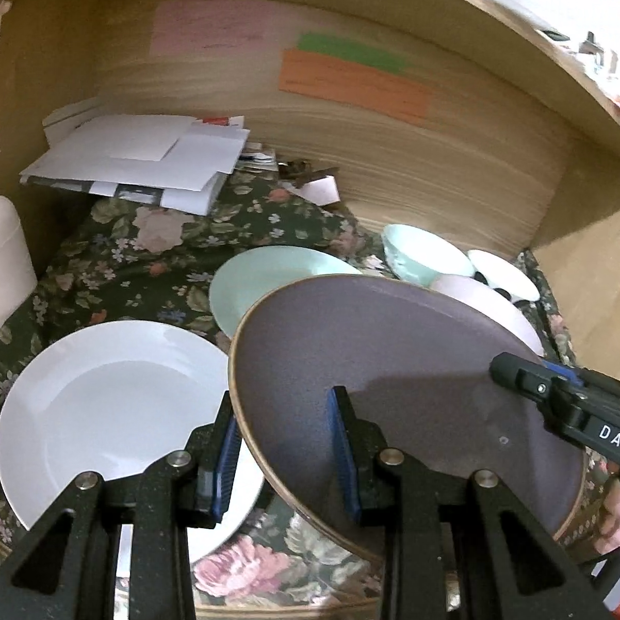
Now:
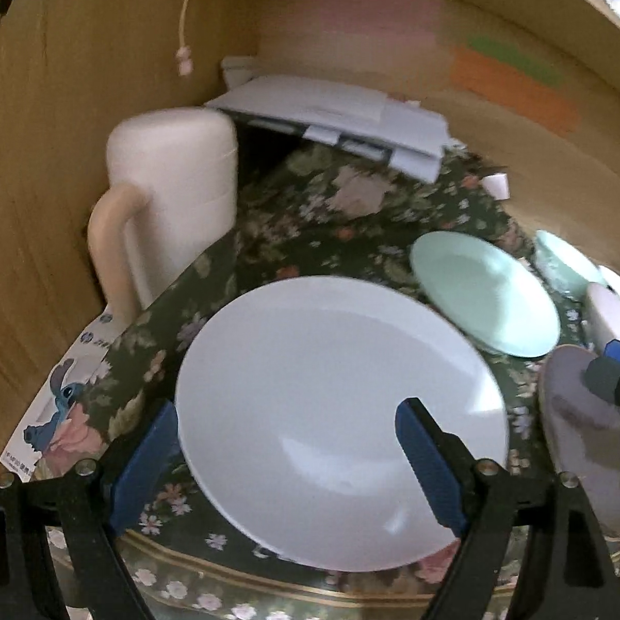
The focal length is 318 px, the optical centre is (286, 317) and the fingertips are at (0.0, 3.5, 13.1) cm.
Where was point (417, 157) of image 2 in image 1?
[184, 194]
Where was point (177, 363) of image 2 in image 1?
out of view
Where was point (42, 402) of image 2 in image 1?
out of view
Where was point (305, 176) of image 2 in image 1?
[108, 223]
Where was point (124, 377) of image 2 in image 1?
out of view
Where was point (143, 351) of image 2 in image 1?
out of view
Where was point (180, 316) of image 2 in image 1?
out of view
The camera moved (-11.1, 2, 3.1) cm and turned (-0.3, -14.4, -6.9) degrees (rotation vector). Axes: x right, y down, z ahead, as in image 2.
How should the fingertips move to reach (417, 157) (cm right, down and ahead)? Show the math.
In image 1: (184, 194)
Lens distortion: too large to triangulate
Depth: about 21.1 cm
Right of the camera: about 10.2 cm
Down from the camera: about -12.5 cm
Offset = (right, down, depth) - fingertips = (10.2, -12.5, 21.1) - (0.0, 3.5, 13.1) = (10.2, -16.0, 8.0) cm
Would closing now pinch that exact spot? no
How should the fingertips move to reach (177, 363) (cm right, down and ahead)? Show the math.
In image 1: out of view, so can't triangulate
Depth: about 17.5 cm
Right of the camera: about -6.3 cm
Down from the camera: about 2.7 cm
Offset = (right, down, depth) - fingertips = (-6.3, 2.7, 17.5) - (0.0, 3.5, 13.1) = (-6.3, -0.8, 4.4) cm
Would closing now pinch that exact spot? no
